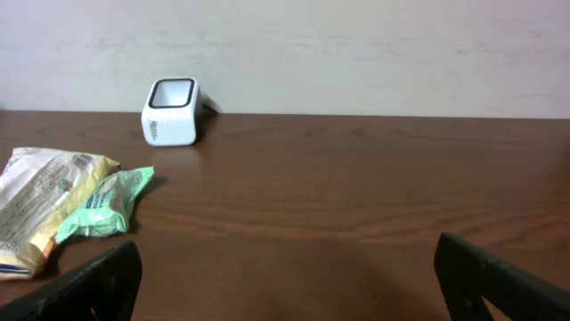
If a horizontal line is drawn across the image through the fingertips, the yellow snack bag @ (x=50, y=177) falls above it.
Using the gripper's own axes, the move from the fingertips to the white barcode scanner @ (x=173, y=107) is 18.4 cm to the left, 4.9 cm down and 39.8 cm forward.
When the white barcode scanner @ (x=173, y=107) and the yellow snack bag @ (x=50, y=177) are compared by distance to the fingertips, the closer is the yellow snack bag.
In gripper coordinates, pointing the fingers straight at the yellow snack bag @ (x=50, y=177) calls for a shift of 26.9 cm to the left and 8.5 cm down.
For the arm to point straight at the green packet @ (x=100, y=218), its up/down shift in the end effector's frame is 11.3 cm down.
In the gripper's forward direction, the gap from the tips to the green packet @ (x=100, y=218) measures 17.7 cm.
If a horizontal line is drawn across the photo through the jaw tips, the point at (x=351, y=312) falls below it.
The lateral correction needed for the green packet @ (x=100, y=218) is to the left.
